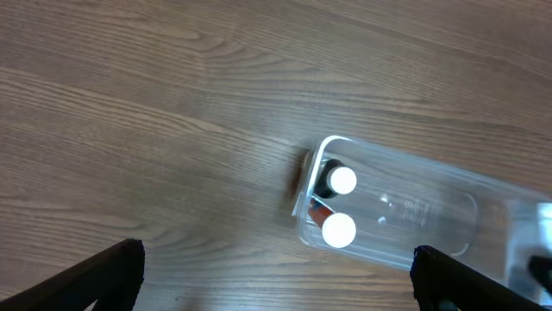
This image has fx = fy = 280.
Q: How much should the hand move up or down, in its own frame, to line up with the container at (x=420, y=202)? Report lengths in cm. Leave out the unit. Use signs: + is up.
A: -18.7
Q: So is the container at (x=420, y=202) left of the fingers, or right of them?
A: right
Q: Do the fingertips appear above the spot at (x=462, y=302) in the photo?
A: yes
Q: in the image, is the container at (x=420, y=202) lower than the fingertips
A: no
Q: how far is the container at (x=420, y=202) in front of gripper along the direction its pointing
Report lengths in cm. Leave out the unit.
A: 29.3
